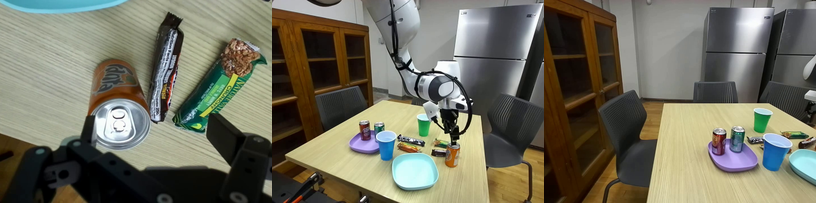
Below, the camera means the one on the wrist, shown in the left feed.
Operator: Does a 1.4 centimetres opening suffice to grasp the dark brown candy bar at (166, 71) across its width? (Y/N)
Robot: N.
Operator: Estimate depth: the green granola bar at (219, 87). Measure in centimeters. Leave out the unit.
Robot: 25.1
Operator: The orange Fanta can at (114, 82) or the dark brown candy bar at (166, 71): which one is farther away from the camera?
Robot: dark brown candy bar
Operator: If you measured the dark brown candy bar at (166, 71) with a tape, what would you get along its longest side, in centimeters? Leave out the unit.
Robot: 12.9
